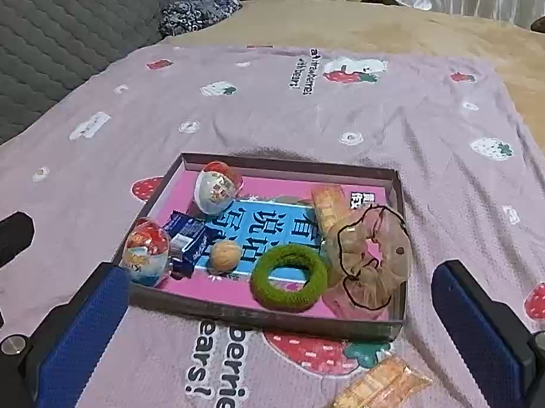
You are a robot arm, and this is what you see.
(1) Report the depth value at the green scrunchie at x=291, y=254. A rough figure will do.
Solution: The green scrunchie at x=291, y=254 appears at a camera distance of 38 centimeters.
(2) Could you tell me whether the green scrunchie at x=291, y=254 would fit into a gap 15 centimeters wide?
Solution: yes
